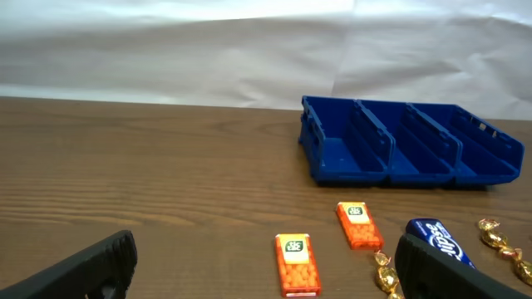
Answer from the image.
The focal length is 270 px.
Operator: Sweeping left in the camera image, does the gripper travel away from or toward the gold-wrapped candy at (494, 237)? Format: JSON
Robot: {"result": "away from"}
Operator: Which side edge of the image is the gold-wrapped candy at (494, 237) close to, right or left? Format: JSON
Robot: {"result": "right"}
